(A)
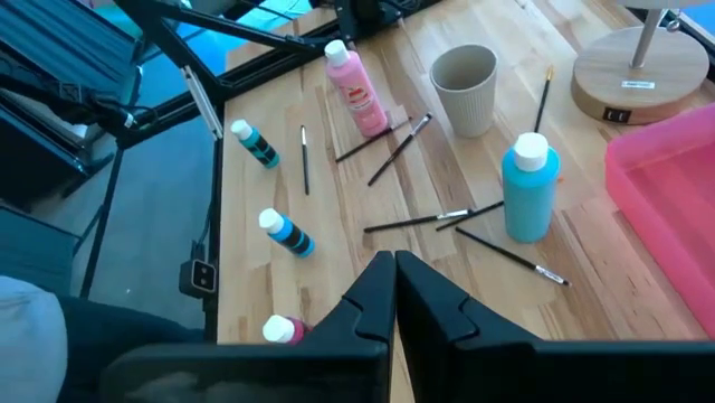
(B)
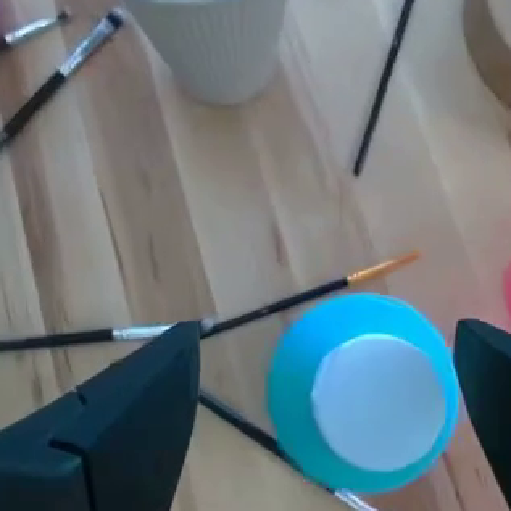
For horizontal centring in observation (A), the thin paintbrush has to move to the left.
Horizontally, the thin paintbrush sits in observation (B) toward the left.
